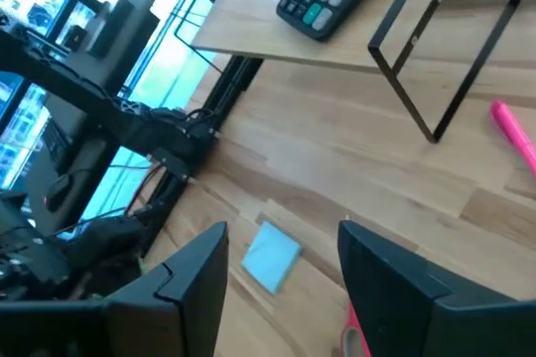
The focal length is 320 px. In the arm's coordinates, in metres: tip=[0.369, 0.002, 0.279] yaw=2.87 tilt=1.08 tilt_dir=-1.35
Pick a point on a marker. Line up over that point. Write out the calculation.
Marker: at (534, 161)
Going straight down, the gripper lands at: (476, 319)
Error right in the image ≈ 0.090 m
Error up in the image ≈ 0.132 m
Image right, in the arm's axes = (cos(yaw), sin(yaw)) = (cos(2.87), sin(2.87)) = (-0.963, 0.268)
Image up, in the arm's axes = (-sin(yaw), cos(yaw)) = (-0.268, -0.963)
Move = error right × image right + error up × image up = 0.090 × (-0.963, 0.268) + 0.132 × (-0.268, -0.963) = (-0.122, -0.103) m
New position = tip + move = (0.369, 0.002) + (-0.122, -0.103) = (0.247, -0.101) m
Distance to move = √((-0.122)² + (-0.103)²) = 0.160 m
Lined up already (within 0.02 m)? 0.160 ≥ 0.02, so no
